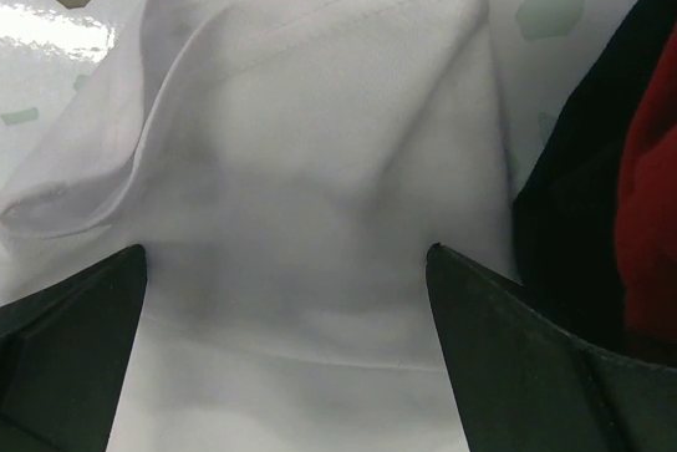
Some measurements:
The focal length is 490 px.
**Check whether the end effector's approach axis comes within 0.6in of the cloth at (288,127). Reply YES or NO.**
NO.

**How far ahead of your fingertips is the cloth at (288,127), counting only the way the gripper faces, in inches?**
Approximately 1.0in.

